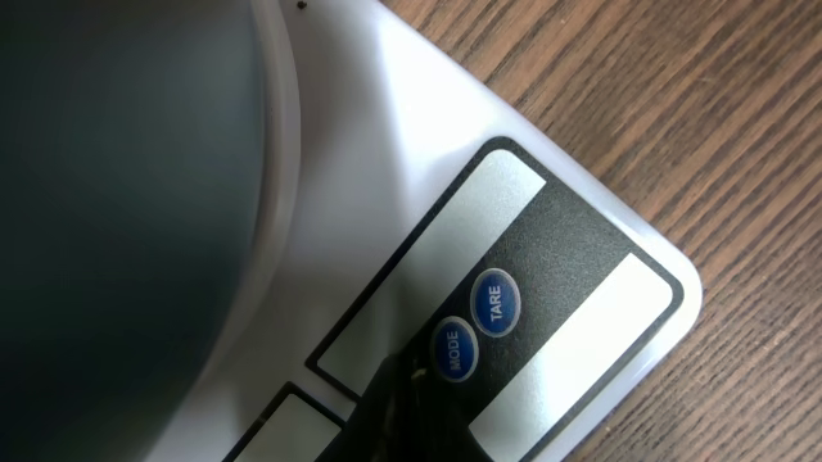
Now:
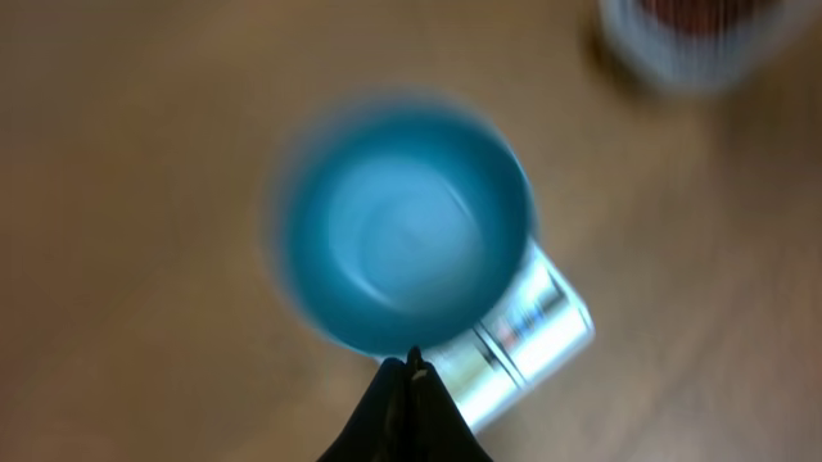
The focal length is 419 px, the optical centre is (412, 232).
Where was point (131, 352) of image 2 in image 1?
out of view
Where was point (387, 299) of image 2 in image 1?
out of view
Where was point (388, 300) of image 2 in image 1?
out of view
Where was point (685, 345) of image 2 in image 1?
out of view
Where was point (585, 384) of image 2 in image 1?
[679, 444]
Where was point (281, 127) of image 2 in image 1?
out of view
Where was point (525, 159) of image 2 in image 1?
out of view
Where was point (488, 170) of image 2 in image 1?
out of view
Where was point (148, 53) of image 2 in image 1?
out of view
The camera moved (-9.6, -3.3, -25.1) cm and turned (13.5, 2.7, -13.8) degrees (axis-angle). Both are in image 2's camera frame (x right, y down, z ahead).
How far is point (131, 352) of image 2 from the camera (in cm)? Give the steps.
Same point in image 1: out of view, so can't triangulate
Depth ≈ 37.9 cm
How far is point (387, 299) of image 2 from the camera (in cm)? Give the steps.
Same point in image 1: out of view, so can't triangulate
Depth ≈ 32.7 cm
